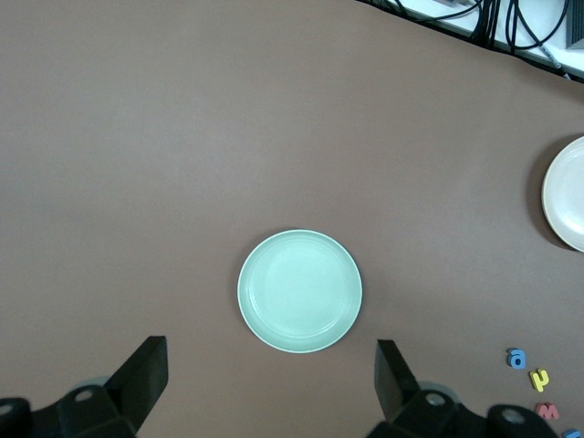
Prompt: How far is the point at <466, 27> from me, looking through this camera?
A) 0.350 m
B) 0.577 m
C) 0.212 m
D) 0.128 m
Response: B)

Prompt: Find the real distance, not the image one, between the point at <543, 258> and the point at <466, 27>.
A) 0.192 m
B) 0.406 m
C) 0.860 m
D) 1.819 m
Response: B)

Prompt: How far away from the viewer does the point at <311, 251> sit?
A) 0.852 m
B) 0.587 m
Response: B)

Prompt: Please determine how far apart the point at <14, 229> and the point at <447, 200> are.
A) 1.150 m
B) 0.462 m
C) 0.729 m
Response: C)

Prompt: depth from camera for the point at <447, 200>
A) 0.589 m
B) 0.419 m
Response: A)

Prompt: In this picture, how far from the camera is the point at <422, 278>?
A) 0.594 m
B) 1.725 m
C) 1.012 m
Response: A)

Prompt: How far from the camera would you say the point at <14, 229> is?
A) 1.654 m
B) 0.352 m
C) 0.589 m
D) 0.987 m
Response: C)

